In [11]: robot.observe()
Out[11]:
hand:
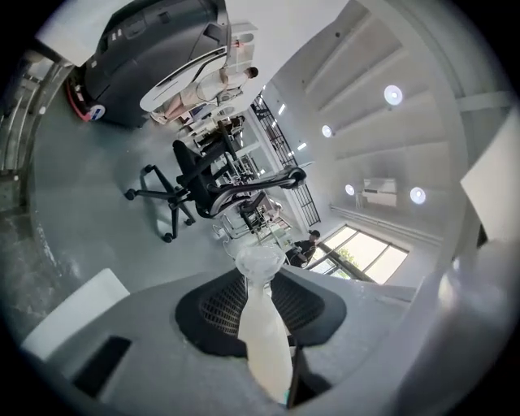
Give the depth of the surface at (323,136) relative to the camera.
Approx. 5.6 m.
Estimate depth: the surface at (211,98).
Approx. 1.3 m.
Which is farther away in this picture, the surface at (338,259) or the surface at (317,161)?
The surface at (317,161).
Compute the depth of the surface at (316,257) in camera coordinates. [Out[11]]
Approx. 4.9 m.
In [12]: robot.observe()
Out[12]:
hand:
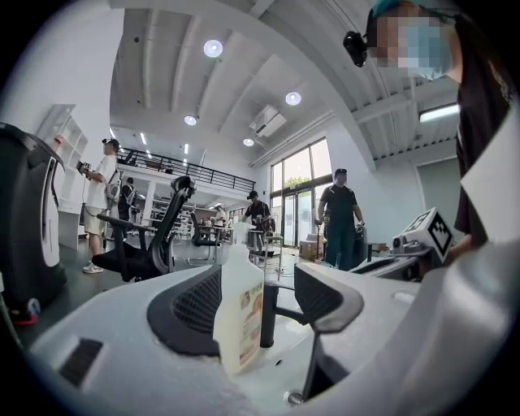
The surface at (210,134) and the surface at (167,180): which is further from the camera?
The surface at (210,134).
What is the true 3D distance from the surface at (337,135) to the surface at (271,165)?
Approx. 3.8 m.
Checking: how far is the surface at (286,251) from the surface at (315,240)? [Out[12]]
Approx. 1.3 m.
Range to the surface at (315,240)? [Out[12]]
Approx. 3.5 m.
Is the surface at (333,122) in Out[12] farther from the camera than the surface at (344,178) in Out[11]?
No.
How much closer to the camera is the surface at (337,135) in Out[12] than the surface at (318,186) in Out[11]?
2.9 m.
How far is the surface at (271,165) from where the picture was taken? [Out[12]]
Approx. 6.7 m.
